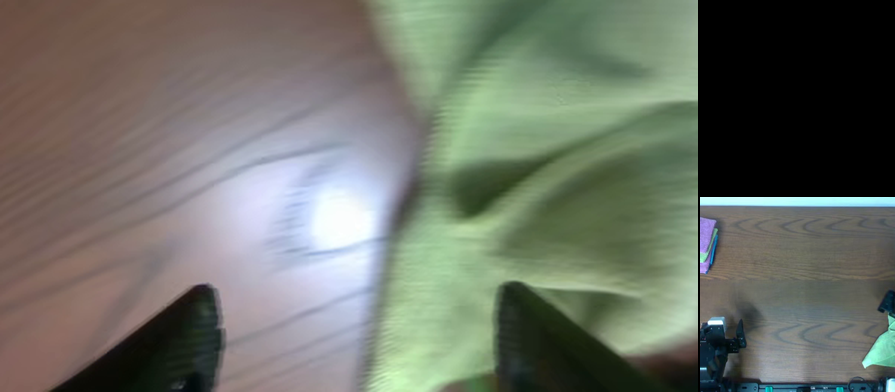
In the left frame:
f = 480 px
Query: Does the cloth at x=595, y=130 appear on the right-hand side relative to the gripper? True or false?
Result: true
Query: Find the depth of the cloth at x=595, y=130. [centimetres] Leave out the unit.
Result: 19.6
